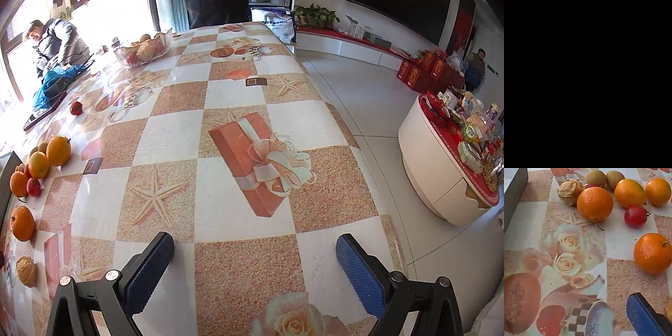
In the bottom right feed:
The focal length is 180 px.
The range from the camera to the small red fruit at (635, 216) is 17.8 centimeters.
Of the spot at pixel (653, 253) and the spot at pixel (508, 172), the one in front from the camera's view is the spot at pixel (653, 253).
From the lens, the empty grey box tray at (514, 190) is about 15.8 centimeters away.
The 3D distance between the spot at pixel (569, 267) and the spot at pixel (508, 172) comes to 14.0 centimeters.
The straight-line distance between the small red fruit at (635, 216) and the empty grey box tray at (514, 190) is 12.5 centimeters.
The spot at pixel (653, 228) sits 19.9 centimeters from the camera.
